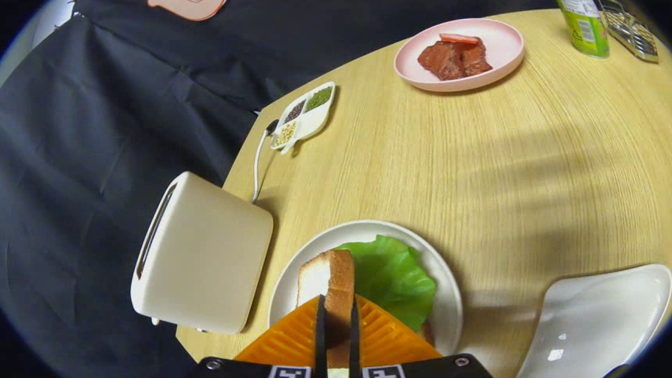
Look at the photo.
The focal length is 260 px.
How far into the scene is the spot at pixel column 354, row 172, counting from the camera? Give it in metres. Roughly is fine. Use a full sentence. The spot at pixel column 354, row 172 has a depth from the camera of 0.33 m.
nearer the camera? the spot at pixel column 509, row 73 or the spot at pixel column 327, row 266
Use a full sentence. Between the spot at pixel column 327, row 266 and the spot at pixel column 509, row 73, the nearer to the camera turns out to be the spot at pixel column 327, row 266.
Which is the closer of the two, the spot at pixel column 281, row 361 or the spot at pixel column 278, row 274? Use a full sentence. Of the spot at pixel column 281, row 361 and the spot at pixel column 278, row 274, nearest the camera position is the spot at pixel column 281, row 361.
Estimate the real-world distance between the spot at pixel column 327, row 266 and the spot at pixel column 535, row 147. Give it in metres. Roughly is fine. Use a full sentence. Between the spot at pixel column 327, row 266 and the spot at pixel column 535, row 147, the distance is 0.21 m.
Which of the spot at pixel column 535, row 147 and the spot at pixel column 431, row 117 is the camera farther from? Use a full sentence. Of the spot at pixel column 535, row 147 and the spot at pixel column 431, row 117, the camera is farther from the spot at pixel column 431, row 117.
If I drew a straight line from the spot at pixel column 354, row 172 to the spot at pixel column 509, row 73, how long would it be? Give it in metres. Roughly is fine. Reply in plain English. Straight-line distance, the spot at pixel column 354, row 172 to the spot at pixel column 509, row 73: 0.25 m.
